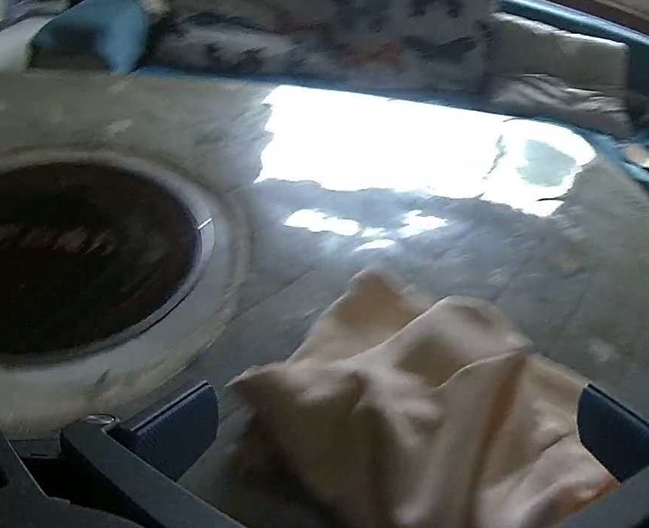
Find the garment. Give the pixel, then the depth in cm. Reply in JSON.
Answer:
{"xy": [428, 407], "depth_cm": 24.4}

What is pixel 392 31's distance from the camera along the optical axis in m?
1.743

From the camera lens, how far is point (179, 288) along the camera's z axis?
1.128 feet

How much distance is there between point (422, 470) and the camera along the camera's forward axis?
0.724 ft

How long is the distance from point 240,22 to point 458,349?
166.6 centimetres

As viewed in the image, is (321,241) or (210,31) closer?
(321,241)

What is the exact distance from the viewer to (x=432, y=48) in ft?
5.815

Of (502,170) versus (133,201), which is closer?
(133,201)

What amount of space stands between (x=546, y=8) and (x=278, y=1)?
1.058 m

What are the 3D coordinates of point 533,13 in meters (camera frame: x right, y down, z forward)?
(0.787, -0.978, 1.890)

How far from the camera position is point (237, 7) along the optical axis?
1668mm

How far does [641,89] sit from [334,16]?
51.36 inches

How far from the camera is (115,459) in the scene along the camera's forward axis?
0.079 metres

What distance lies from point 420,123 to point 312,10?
4.214ft

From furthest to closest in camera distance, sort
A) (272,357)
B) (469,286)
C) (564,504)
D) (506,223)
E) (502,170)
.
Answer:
(502,170) → (506,223) → (469,286) → (272,357) → (564,504)

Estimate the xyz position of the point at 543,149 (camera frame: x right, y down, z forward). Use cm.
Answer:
(26.3, -14.0, 62.7)

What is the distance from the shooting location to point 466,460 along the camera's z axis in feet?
0.714

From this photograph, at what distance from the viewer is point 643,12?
2.447 meters
